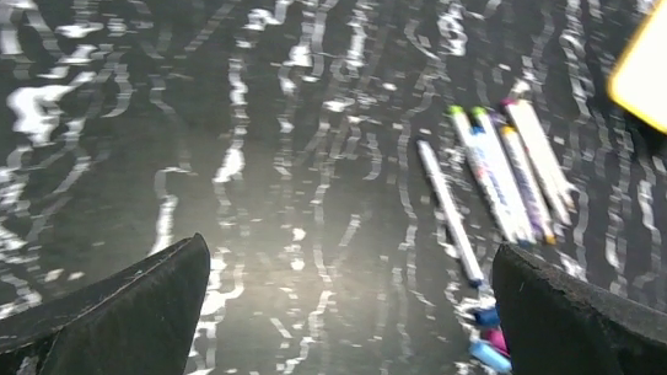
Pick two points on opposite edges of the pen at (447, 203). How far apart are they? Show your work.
Physical span ≈ 12.9 cm
Edge pixels: (422, 140), (479, 285)
Apparent span = sqrt((479 - 422)^2 + (285 - 140)^2) = 156 px
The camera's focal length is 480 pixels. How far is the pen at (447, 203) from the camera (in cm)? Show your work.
Depth = focal length * physical span / apparent span = 480 * 12.9 / 156 = 39.7 cm
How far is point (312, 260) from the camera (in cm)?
34.7
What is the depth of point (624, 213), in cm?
48.7
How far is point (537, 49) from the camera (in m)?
0.50
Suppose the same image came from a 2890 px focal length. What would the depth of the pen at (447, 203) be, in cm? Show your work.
Depth = focal length * physical span / apparent span = 2890 * 12.9 / 156 = 239.0 cm
